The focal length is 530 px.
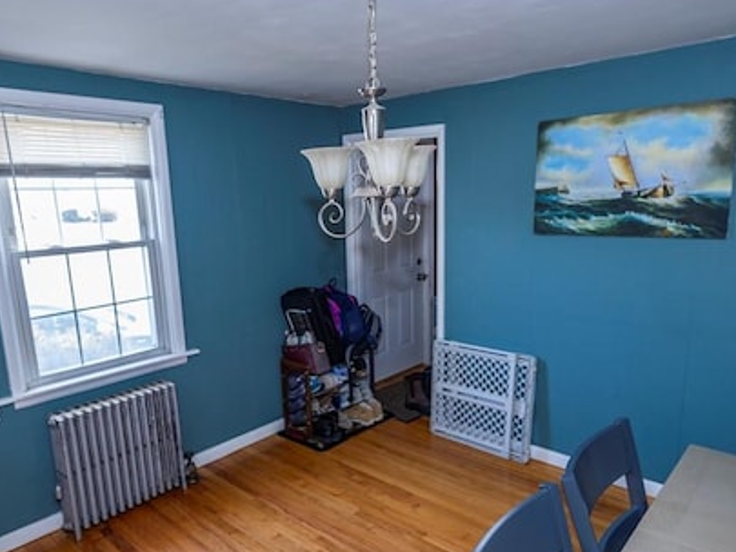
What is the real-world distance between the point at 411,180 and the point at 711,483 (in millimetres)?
1287

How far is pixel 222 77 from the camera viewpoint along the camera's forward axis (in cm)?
287

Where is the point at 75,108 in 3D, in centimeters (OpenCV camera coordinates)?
(-143, -81, 261)

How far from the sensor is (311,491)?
9.74 ft

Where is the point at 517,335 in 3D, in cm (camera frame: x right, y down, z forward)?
(93, 38, 330)

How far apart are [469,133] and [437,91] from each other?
37cm

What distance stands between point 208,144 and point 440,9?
1.74 m

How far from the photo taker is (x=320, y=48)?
92.6 inches

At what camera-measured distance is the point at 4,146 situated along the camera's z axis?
2409 millimetres

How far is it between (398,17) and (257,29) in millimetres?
544

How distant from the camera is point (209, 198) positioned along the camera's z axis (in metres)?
3.20

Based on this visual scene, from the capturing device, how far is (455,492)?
2914 millimetres

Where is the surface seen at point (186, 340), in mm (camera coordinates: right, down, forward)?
(-1095, 394, 3149)

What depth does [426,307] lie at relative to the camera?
5.12 metres

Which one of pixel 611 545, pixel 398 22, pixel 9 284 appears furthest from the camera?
pixel 9 284

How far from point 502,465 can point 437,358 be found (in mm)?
820

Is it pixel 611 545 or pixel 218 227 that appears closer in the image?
pixel 611 545

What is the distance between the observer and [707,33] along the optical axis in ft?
7.74

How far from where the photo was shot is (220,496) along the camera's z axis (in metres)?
2.93

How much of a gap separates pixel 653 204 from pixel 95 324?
2954 mm

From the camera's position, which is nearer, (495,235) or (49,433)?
(49,433)

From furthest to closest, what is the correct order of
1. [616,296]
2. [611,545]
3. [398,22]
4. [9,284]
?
[616,296], [9,284], [398,22], [611,545]

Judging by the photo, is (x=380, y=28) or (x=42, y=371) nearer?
(x=380, y=28)
